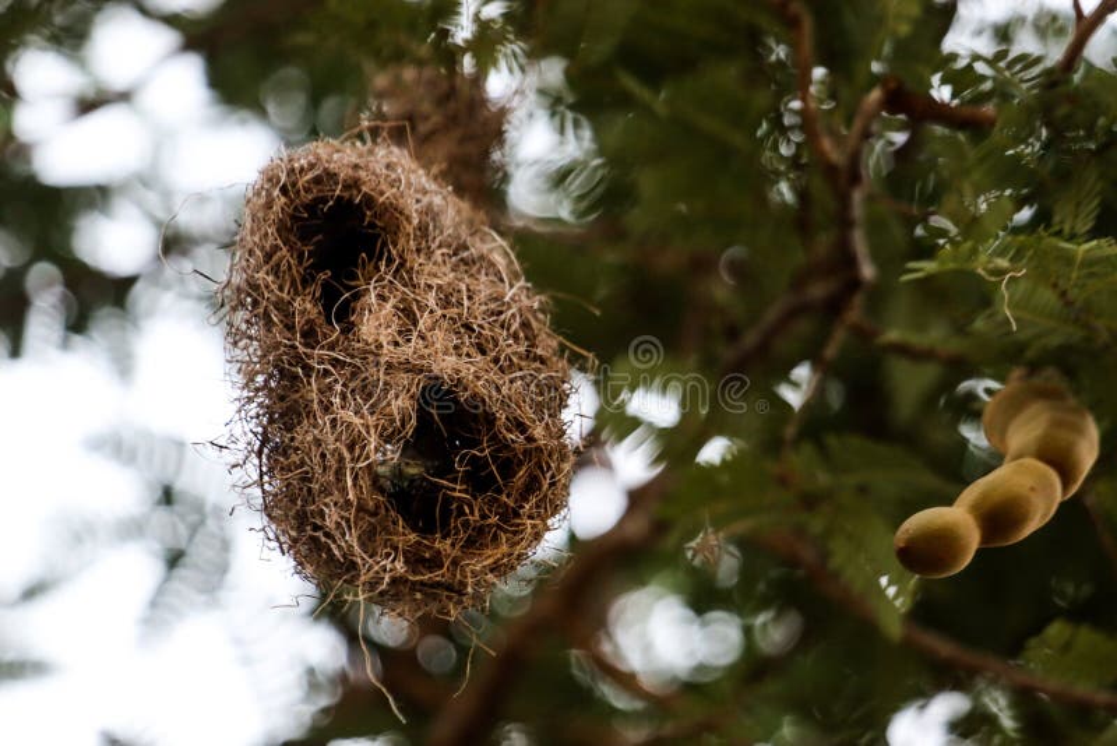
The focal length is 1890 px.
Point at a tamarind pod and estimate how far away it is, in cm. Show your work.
Position in the image: (1012, 500)
Edge pixels: (975, 520), (1059, 477)
Span in pixels = √((1059 - 975)² + (520 - 477)²) = 94 px
Actual span ≈ 2.7 cm
Distance from the camera = focal length · actual span / span in pixels = 1890 · 2.7 / 94 = 54.3 cm
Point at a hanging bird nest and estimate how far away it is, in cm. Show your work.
Position in the image: (393, 382)
Edge pixels: (321, 143), (460, 608)
Span in pixels = √((460 - 321)² + (608 - 143)²) = 485 px
Actual span ≈ 15.5 cm
Distance from the camera = focal length · actual span / span in pixels = 1890 · 15.5 / 485 = 60.4 cm
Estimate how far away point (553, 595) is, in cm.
85.1
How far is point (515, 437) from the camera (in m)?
0.59
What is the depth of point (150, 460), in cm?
82.0
